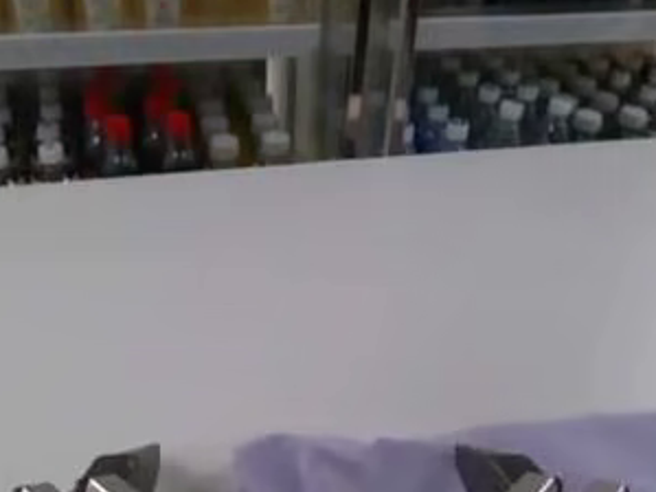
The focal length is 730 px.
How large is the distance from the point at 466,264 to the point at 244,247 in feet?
0.330

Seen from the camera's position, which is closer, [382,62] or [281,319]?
[281,319]

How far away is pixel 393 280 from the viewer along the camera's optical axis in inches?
12.53

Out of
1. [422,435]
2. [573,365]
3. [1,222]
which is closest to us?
[422,435]

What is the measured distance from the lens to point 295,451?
22.8 cm

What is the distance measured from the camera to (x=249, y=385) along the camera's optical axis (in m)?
0.254

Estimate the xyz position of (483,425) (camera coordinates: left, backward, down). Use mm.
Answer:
(-53, -251, 61)

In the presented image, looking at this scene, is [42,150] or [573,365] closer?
[573,365]

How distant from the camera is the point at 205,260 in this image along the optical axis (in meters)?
0.318

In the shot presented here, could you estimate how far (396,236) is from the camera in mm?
349

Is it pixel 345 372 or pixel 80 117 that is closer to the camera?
pixel 345 372

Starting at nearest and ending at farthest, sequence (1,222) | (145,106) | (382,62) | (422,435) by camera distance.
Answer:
(422,435)
(1,222)
(382,62)
(145,106)

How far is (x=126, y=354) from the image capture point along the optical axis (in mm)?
262

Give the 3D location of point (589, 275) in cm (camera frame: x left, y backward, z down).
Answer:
(-11.6, -33.6, 1.4)

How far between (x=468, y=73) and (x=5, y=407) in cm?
104.4

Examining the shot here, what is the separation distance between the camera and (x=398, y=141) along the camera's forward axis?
888 mm

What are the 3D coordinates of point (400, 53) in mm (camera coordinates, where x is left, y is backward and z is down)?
(-80, -843, -217)

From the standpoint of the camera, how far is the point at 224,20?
89.0 cm

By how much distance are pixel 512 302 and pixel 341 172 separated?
0.421 ft

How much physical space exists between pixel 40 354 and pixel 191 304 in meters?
0.063

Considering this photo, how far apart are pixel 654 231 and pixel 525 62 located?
0.985 meters

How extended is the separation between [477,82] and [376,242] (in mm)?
878

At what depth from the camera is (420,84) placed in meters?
1.195
